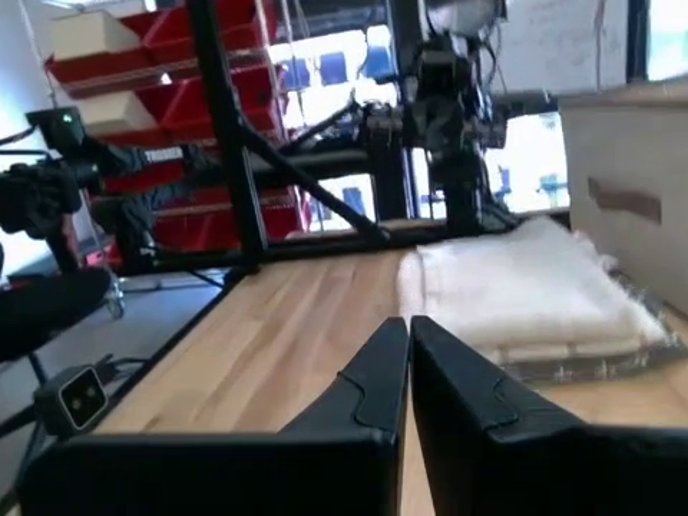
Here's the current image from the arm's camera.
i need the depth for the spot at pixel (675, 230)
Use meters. 0.410
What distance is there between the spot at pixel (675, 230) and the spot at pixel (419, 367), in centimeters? 43.9
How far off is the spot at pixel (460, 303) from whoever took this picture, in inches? 16.1
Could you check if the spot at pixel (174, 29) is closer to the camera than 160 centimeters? no
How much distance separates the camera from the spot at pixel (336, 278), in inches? 26.5
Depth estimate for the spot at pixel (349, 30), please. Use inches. 110.5
